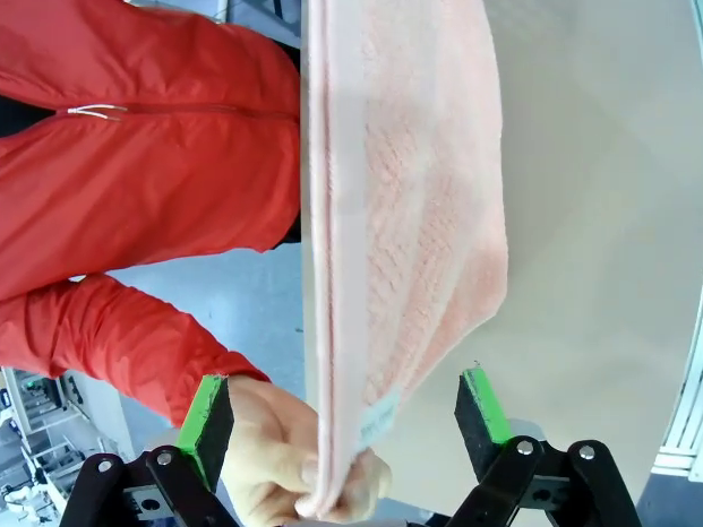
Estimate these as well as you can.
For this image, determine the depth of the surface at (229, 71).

About 19.9 in

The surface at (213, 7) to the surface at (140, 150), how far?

About 78.1 in

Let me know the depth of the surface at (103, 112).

About 15.2 in

